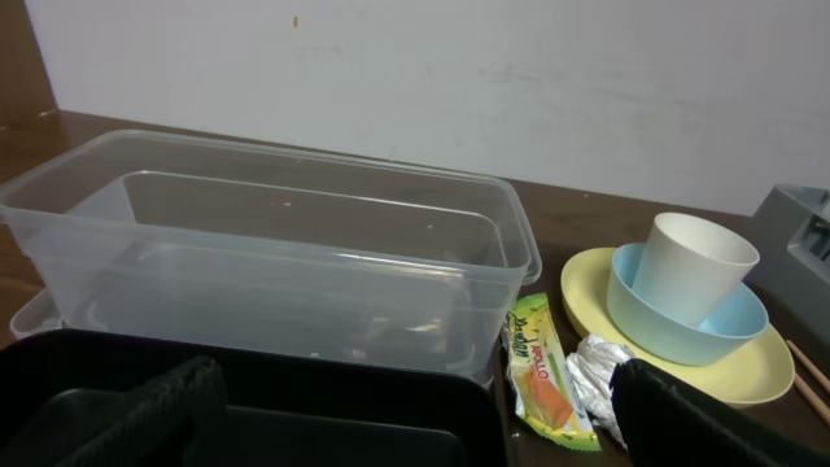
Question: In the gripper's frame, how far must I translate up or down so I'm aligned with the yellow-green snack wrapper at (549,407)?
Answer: 15.2 cm down

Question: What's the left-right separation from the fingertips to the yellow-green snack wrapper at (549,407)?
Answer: 8.7 cm right

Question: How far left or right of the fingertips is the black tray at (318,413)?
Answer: 6.1 cm left

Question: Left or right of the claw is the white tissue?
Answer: Right

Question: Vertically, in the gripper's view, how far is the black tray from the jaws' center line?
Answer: 13.9 cm down

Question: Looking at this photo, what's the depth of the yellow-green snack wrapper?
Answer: 27.6 cm

